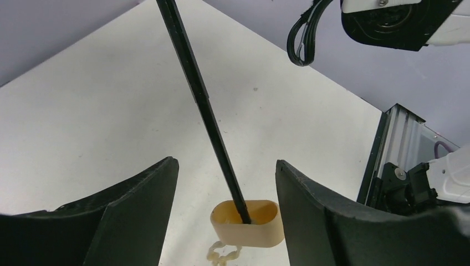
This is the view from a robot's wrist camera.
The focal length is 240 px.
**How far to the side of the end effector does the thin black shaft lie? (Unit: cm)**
left 0.8

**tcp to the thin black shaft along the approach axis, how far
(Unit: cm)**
1.3

